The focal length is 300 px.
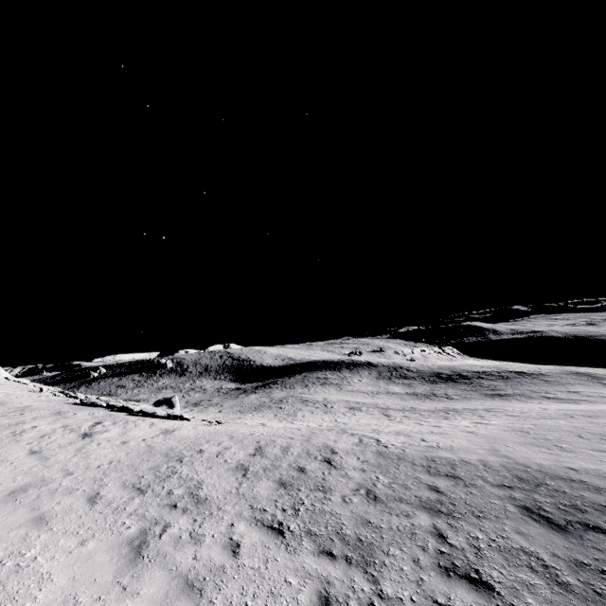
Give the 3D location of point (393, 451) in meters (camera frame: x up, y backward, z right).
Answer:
(-5.69, -11.62, 3.47)

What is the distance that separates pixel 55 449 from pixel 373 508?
1099 centimetres

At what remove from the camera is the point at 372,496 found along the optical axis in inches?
334

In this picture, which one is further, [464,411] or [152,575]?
[464,411]

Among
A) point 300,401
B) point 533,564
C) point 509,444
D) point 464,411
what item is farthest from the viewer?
point 300,401

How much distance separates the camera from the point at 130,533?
670cm

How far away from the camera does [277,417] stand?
32156 millimetres

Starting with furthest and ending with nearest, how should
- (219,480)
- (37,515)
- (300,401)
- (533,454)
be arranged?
(300,401) > (533,454) > (219,480) > (37,515)

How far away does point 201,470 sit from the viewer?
9953 millimetres

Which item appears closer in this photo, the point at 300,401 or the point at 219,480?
the point at 219,480

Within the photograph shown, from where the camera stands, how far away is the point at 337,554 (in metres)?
6.36

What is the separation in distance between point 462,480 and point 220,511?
23.3 ft

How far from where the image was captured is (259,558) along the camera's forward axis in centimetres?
614

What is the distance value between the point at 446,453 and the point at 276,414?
25044 millimetres

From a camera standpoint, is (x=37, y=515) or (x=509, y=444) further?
(x=509, y=444)

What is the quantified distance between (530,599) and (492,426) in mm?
14318

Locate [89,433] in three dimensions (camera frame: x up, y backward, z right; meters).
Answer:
(-5.51, -12.83, -9.04)

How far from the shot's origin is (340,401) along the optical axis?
4188 centimetres

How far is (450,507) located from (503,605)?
2783 mm

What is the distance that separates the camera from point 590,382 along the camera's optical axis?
46844 millimetres

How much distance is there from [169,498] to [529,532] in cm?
880

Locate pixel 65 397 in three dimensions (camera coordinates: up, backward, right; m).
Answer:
(-7.73, -24.86, -19.46)

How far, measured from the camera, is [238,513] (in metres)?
7.61
